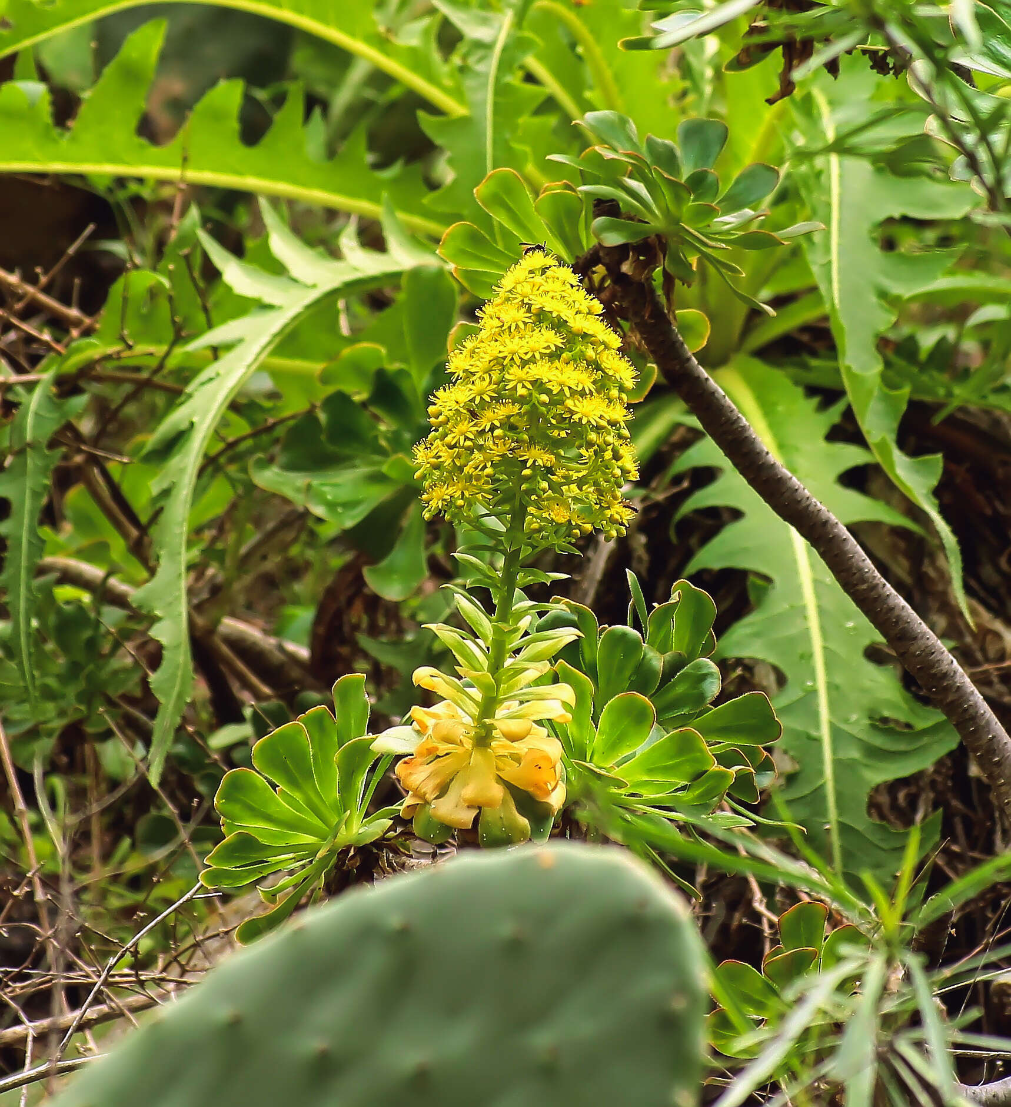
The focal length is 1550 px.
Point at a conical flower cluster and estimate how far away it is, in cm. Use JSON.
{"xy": [535, 413], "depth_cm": 76.9}
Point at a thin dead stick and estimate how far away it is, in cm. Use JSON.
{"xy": [114, 963], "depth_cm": 91.0}
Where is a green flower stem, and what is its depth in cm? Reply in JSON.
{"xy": [501, 622], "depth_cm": 80.4}
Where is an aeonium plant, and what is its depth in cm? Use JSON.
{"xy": [524, 507], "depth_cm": 79.4}
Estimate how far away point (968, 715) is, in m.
0.87
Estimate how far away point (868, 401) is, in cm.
119.2
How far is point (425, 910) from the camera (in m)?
0.62
